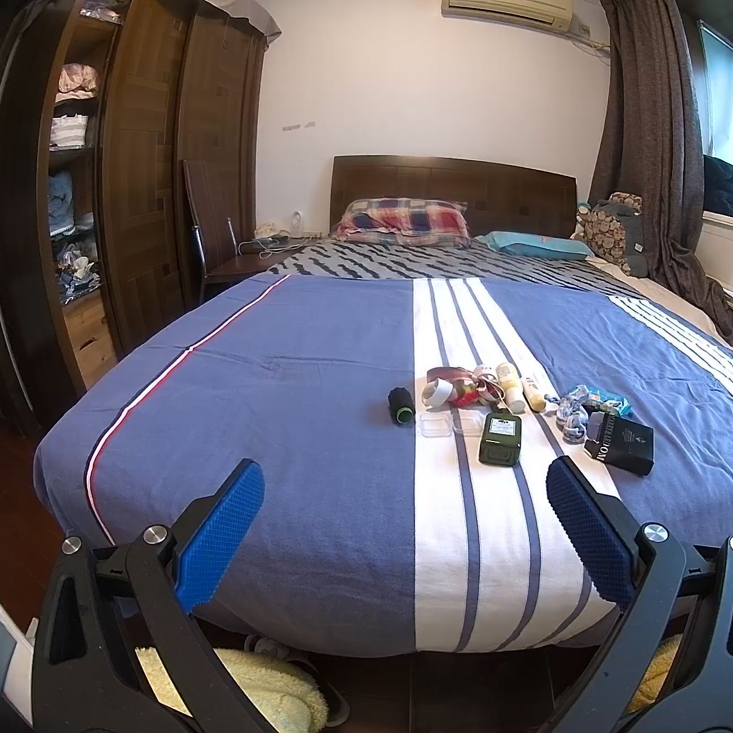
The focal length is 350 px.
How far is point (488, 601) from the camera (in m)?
0.237
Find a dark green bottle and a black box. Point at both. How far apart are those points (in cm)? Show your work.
Dark green bottle: at (500, 438), depth ≈ 33.0 cm
Black box: at (621, 443), depth ≈ 31.6 cm
Gap in the image plane ≈ 13.8 cm
Depth gap = 33.0 - 31.6 = 1.4 cm
Distance = √(gap in the image plane² + depth gap²) = √(13.8² + 1.4²) = 13.9 cm
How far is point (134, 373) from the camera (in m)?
0.437
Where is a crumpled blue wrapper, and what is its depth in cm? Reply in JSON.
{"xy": [601, 400], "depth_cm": 40.8}
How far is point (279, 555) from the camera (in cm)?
24.7
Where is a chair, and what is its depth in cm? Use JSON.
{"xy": [210, 237], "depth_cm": 144.6}
